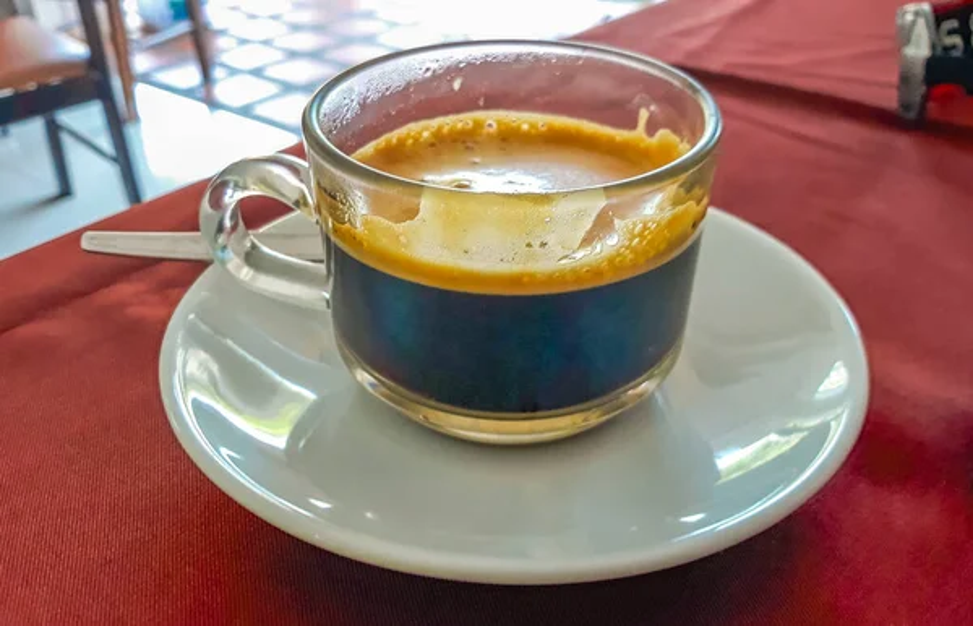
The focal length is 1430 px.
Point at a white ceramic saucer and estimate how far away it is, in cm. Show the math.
Pixel: (535, 497)
Edges: (185, 448), (861, 419)
Size in pixels = √((861 - 185)² + (448 - 419)²) = 677 px
Actual size ≈ 13.5 cm
Distance = focal length · actual size / size in pixels = 1430 · 13.5 / 677 = 28.5 cm
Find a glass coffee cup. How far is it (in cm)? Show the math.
Pixel: (492, 245)
Edges: (205, 235), (701, 226)
Size in pixels = √((701 - 205)² + (235 - 226)²) = 496 px
Actual size ≈ 9.9 cm
Distance = focal length · actual size / size in pixels = 1430 · 9.9 / 496 = 28.5 cm
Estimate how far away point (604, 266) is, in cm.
27.4
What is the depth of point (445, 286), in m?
0.273
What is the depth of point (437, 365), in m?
0.282
